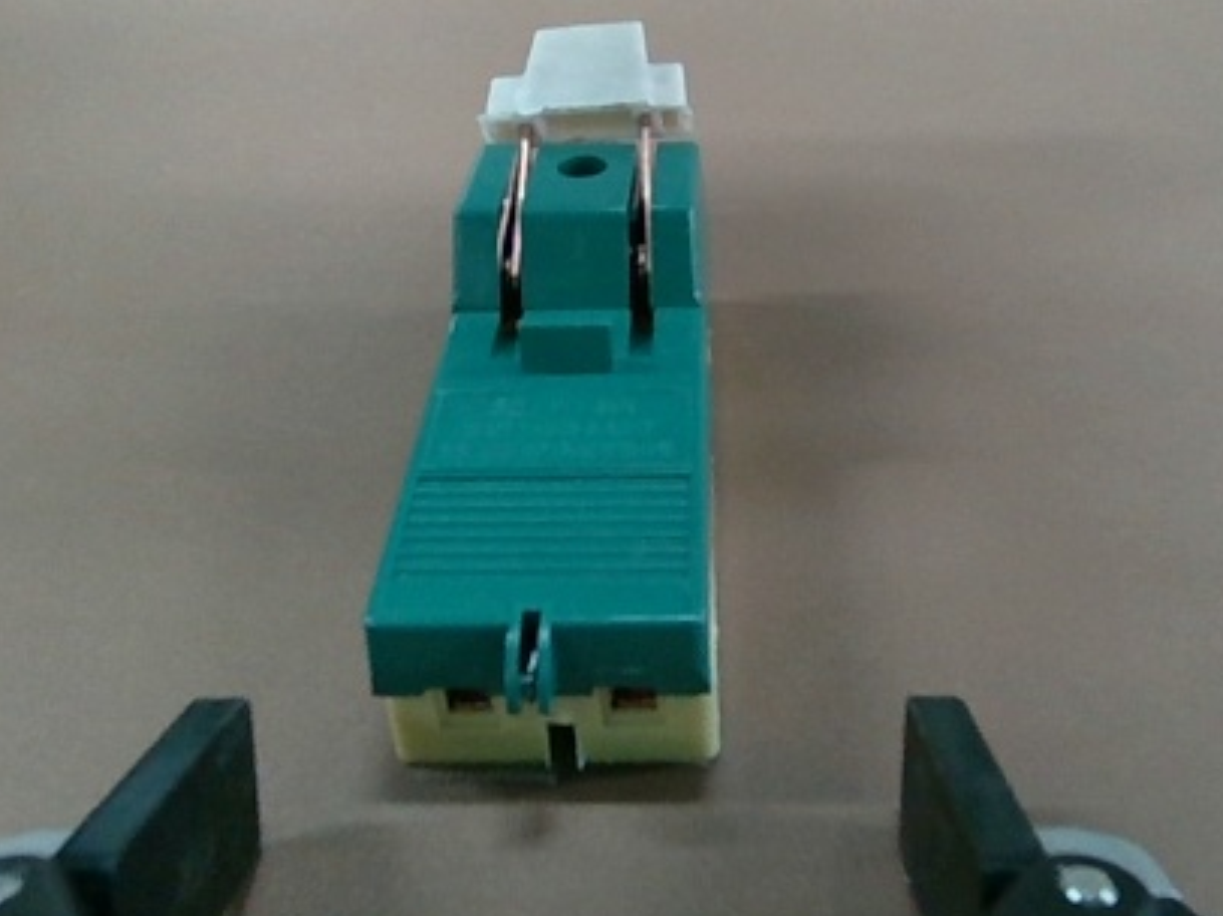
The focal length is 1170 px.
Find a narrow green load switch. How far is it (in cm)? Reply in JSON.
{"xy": [540, 631], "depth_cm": 14.2}
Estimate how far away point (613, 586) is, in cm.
14.7
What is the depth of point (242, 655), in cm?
17.5
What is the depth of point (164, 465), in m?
0.214
